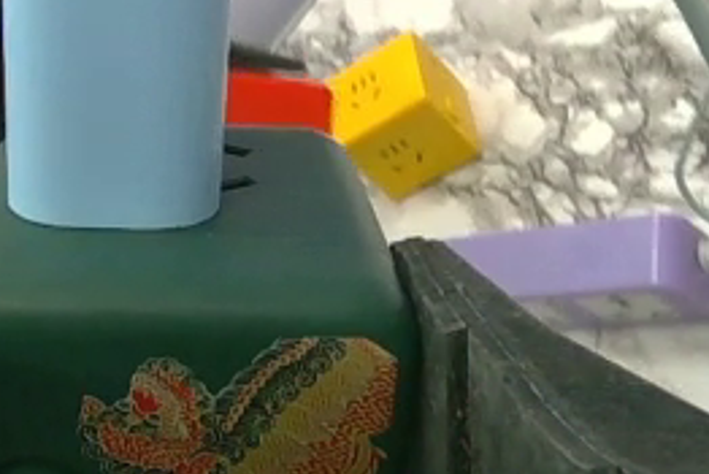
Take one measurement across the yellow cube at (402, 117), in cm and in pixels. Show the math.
Actual span ≈ 7.8 cm
Opposite edges: (365, 56), (438, 176)
Span in the image = √((438 − 365)² + (176 − 56)²) = 140 px
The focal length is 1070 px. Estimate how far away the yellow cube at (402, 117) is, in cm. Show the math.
Depth = focal length × actual span / span in the image = 1070 × 7.8 / 140 = 59.6 cm
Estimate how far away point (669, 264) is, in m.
0.415
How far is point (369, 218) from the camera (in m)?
0.136
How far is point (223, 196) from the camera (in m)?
0.137
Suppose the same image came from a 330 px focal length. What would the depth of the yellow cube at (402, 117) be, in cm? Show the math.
Depth = focal length × actual span / span in the image = 330 × 7.8 / 140 = 18.4 cm
